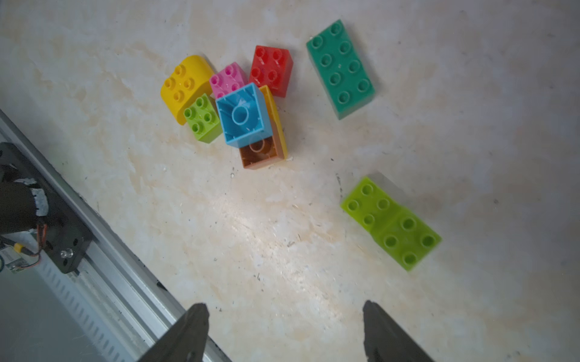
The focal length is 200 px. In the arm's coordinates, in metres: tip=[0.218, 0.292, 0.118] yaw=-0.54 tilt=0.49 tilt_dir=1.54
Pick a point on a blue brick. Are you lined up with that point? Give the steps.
Blue brick: pixel (244, 118)
Where the gripper would land: (315, 244)
Gap right in the image ≈ -0.048 m
Gap up in the image ≈ 0.100 m
Image right, in the arm's axes = (cos(yaw), sin(yaw)) = (cos(-0.54), sin(-0.54)) = (0.858, -0.514)
Image up, in the arm's axes = (-sin(yaw), cos(yaw)) = (0.514, 0.858)
Move = gap right · image right + gap up · image up = -0.048 · (0.858, -0.514) + 0.100 · (0.514, 0.858) = (0.010, 0.110) m
Target = tip + move = (0.218, 0.292) + (0.010, 0.110) = (0.228, 0.402) m
Distance to move = √(0.010² + 0.110²) = 0.110 m
Lined up (within 0.02 m)? 0.110 ≥ 0.02, so no
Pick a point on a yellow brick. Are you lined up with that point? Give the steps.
Yellow brick: pixel (186, 86)
Where the gripper would land: (315, 244)
Gap right in the image ≈ -0.125 m
Gap up in the image ≈ 0.143 m
Image right, in the arm's axes = (cos(yaw), sin(yaw)) = (cos(-0.54), sin(-0.54)) = (0.858, -0.514)
Image up, in the arm's axes = (-sin(yaw), cos(yaw)) = (0.514, 0.858)
Move = gap right · image right + gap up · image up = -0.125 · (0.858, -0.514) + 0.143 · (0.514, 0.858) = (-0.034, 0.187) m
Target = tip + move = (0.218, 0.292) + (-0.034, 0.187) = (0.184, 0.479) m
Distance to move = √((-0.034)² + 0.187²) = 0.190 m
Lined up (within 0.02 m)? 0.190 ≥ 0.02, so no
